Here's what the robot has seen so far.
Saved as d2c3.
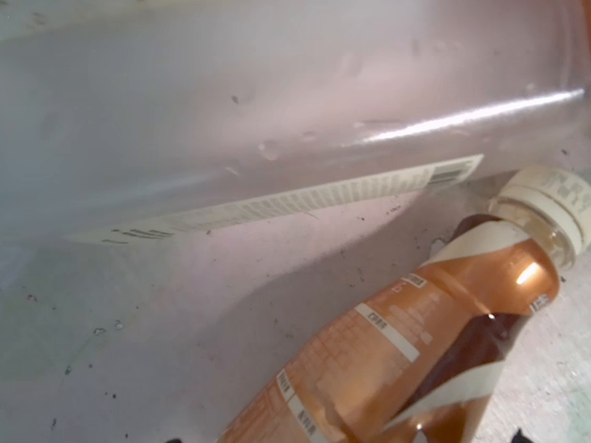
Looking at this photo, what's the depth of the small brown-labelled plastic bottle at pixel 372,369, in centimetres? It's roughly 8.5cm from the lens.
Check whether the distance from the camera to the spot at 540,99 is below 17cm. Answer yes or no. Yes.
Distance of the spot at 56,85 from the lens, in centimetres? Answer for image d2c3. The camera is 11.1cm from the spot at 56,85.
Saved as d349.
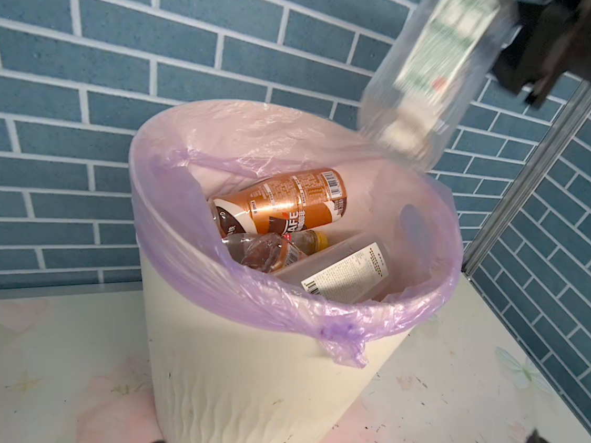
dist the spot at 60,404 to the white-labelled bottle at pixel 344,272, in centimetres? Estimated: 34.5cm.
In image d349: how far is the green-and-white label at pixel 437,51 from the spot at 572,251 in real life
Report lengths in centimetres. Somewhere around 62.9cm.
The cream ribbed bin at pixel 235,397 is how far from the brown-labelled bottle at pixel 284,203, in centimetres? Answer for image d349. Just about 17.6cm.
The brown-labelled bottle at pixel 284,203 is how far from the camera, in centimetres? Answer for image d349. Roughly 36.0cm.
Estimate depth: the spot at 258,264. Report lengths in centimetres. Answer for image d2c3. The depth is 15.3cm.
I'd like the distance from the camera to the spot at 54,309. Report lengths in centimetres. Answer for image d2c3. The spot at 54,309 sits about 17.1cm away.
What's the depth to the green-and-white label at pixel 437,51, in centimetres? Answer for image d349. Roughly 22.1cm from the viewpoint.
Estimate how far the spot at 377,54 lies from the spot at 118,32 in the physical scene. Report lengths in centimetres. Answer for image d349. Around 28.8cm.
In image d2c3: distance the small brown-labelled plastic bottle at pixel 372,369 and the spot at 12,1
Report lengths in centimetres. Around 12.8cm.
